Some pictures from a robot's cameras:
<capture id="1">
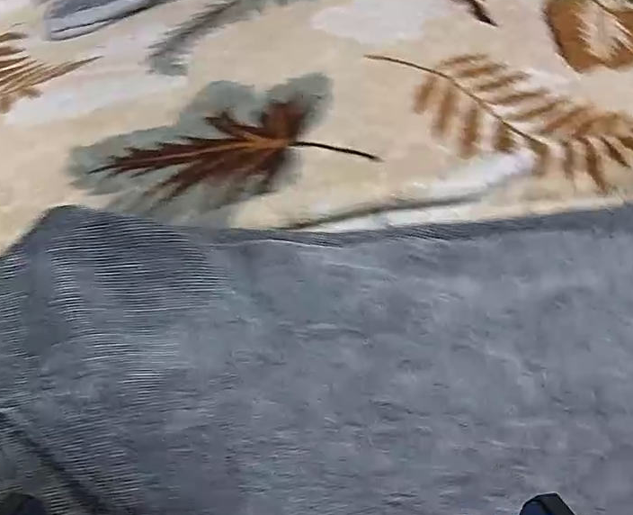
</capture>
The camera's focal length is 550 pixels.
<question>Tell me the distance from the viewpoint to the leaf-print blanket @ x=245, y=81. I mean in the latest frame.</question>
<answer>12.6 inches.</answer>
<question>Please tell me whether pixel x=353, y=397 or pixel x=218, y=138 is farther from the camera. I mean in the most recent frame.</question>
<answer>Looks like pixel x=218, y=138.</answer>
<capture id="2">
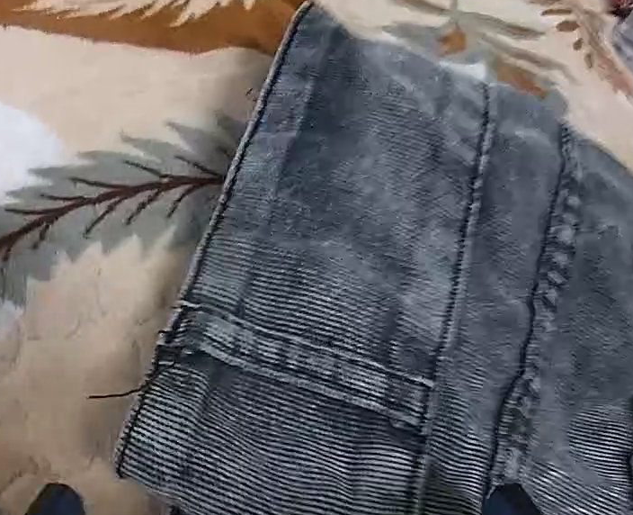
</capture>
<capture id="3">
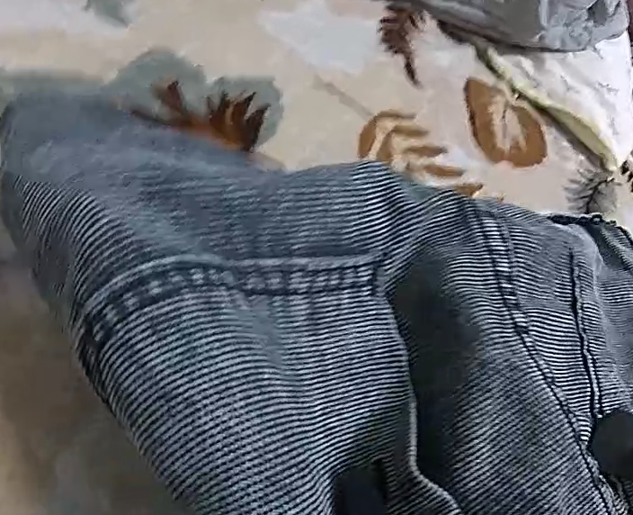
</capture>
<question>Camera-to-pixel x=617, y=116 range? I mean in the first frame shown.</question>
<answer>The camera is 11.5 inches from pixel x=617, y=116.</answer>
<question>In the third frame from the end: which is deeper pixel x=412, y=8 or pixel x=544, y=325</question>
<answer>Pixel x=412, y=8, it's more distant.</answer>
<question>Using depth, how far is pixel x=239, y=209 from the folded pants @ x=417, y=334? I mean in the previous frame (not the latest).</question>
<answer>Best guess: 2.2 inches.</answer>
